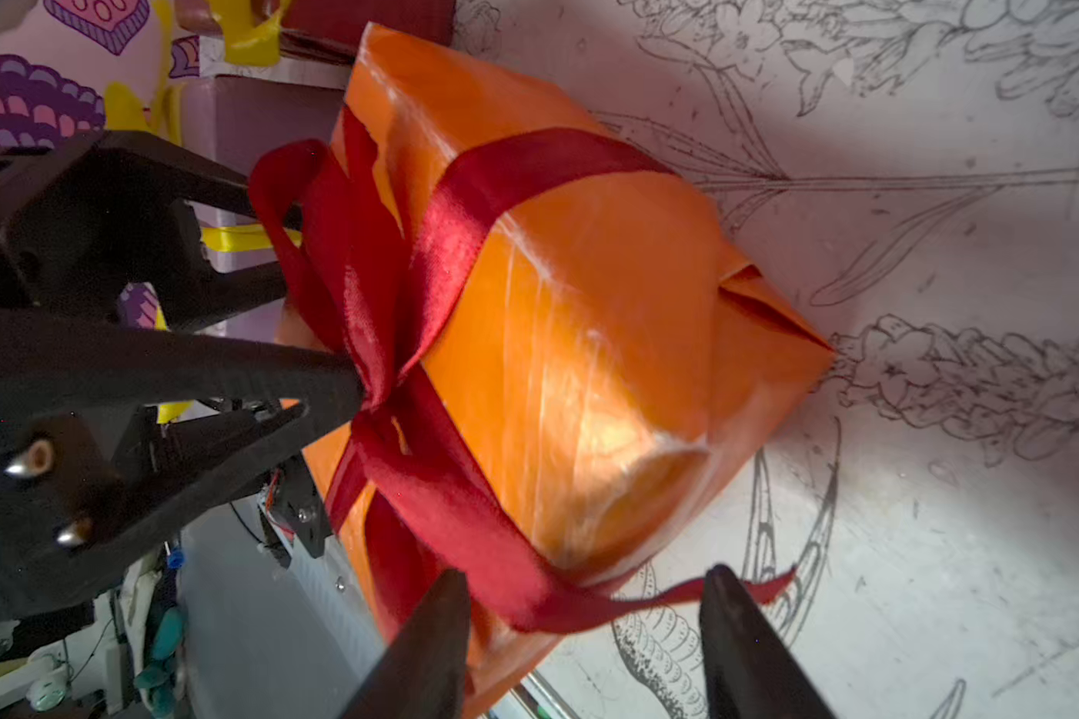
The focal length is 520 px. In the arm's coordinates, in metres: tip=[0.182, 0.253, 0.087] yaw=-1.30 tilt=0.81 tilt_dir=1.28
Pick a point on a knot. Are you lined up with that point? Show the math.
Knot: at (378, 394)
Spot straight below the gripper: (615, 577)
Error right in the picture ≈ -0.061 m
Error up in the picture ≈ 0.027 m
Picture right, in the arm's axes = (cos(yaw), sin(yaw)) = (cos(-1.30), sin(-1.30)) = (0.267, -0.964)
Picture up, in the arm's axes = (-sin(yaw), cos(yaw)) = (0.964, 0.267)
Move = error right · picture right + error up · picture up = -0.061 · (0.267, -0.964) + 0.027 · (0.964, 0.267) = (0.010, 0.066) m
New position = tip + move = (0.182, 0.253) + (0.010, 0.066) = (0.192, 0.319) m
Distance to move = √(0.010² + 0.066²) = 0.067 m
Lined up (within 0.02 m)? 0.067 ≥ 0.02, so no
